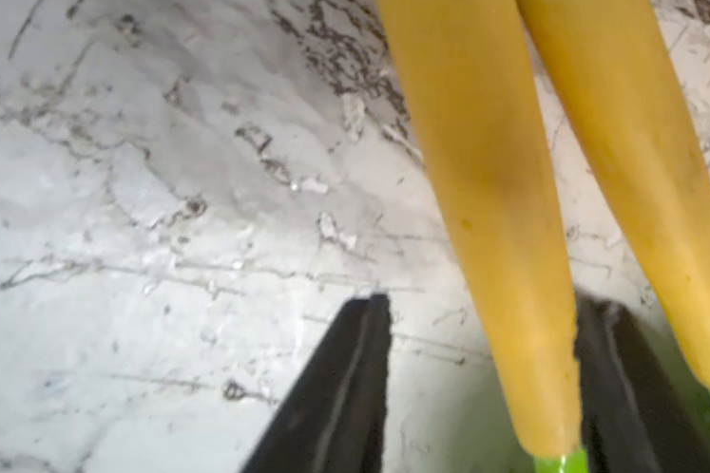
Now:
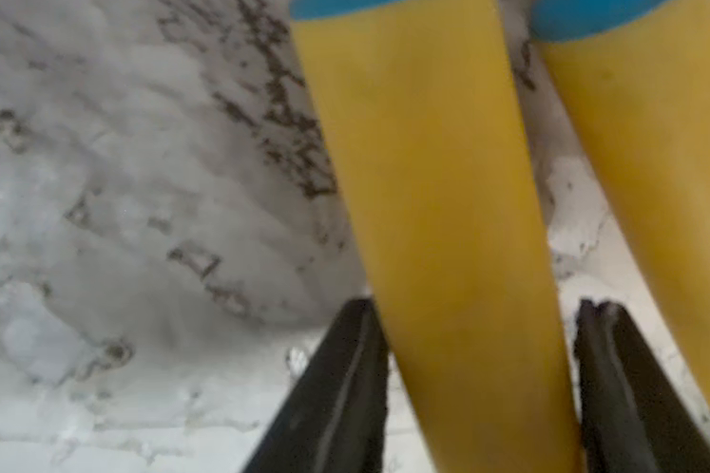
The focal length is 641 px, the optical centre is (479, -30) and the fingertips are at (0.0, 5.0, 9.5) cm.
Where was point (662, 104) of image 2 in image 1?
[591, 11]
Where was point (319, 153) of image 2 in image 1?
[347, 59]
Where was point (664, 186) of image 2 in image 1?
[594, 71]
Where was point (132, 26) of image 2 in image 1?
out of view
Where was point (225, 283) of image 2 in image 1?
[275, 157]
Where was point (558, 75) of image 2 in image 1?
out of view
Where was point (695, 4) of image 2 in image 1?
out of view
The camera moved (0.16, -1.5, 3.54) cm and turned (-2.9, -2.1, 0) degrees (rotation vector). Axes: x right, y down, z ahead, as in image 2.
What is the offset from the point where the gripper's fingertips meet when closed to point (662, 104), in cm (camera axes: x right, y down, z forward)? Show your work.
Match in image 1: (591, 11)
Lens distortion: small
With the camera's turn undone = (591, 11) rotated by (2.9, 2.1, 0) degrees = (615, -21)
Parallax in y = -21 - 104 = -125 px
Pixels from centre = -21 - (-30) = 9 px
Depth = (focal length × move down - pixels from centre × move ahead) / parallax = (641 × (-1.5) - 9 × 3.54) / (-125) = (-961.5 - 31.86) / (-125) = -993.36 / (-125) = 7.9 cm
Right of the camera = (x - centre x) × depth / focal length = (662 - 479) × 7.9 / 641 = 2.3 cm
Down from the camera = (y - centre y) × depth / focal length = (104 - (-30)) × 7.9 / 641 = 1.7 cm
Offset = (right, down, depth) - fingertips = (2.3, 1.7, 7.9) - (0.0, 5.0, 9.5) = (2.3, -3.3, -1.6) cm
Would the fingertips close on that exact spot? no
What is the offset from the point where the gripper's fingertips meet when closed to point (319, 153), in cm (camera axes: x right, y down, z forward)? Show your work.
Match in image 1: (347, 59)
Lens distortion: small
With the camera's turn undone = (347, 59) rotated by (2.9, 2.1, 0) degrees = (372, 26)
Parallax in y = 26 - 153 = -127 px
Pixels from centre = 26 - (-30) = 56 px
Depth = (focal length × move down - pixels from centre × move ahead) / parallax = (641 × (-1.5) - 56 × 3.54) / (-127) = (-961.5 - 198.24) / (-127) = -1159.74 / (-127) = 9.1 cm
Right of the camera ≈ -2.3 cm
Down from the camera ≈ 2.4 cm
Offset = (right, down, depth) - fingertips = (-2.3, 2.4, 9.1) - (0.0, 5.0, 9.5) = (-2.3, -2.6, -0.4) cm
Would the fingertips close on that exact spot? no
